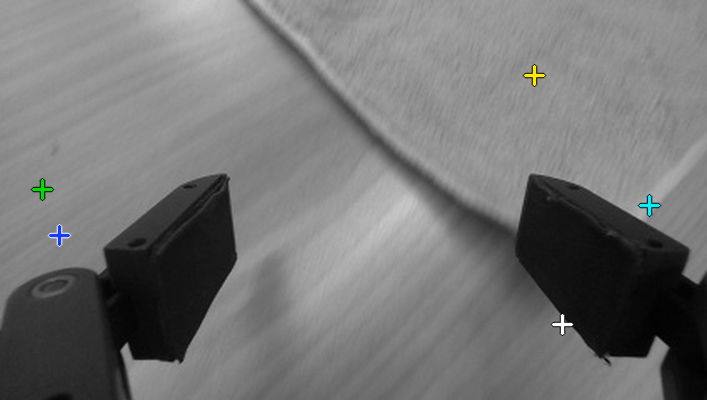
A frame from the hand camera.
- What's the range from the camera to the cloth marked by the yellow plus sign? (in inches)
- Around 6.2 inches.
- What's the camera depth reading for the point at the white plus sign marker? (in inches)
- Roughly 4.5 inches from the viewpoint.
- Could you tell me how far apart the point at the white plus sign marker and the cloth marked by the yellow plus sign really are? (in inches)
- Straight line: 4.1 inches.
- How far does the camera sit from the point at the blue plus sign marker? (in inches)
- The camera is 5.1 inches from the point at the blue plus sign marker.
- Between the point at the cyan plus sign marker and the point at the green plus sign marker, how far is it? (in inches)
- Roughly 8.9 inches in a straight line.
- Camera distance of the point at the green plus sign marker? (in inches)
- Around 5.4 inches.
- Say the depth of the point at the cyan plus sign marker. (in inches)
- I'd estimate 5.2 inches.
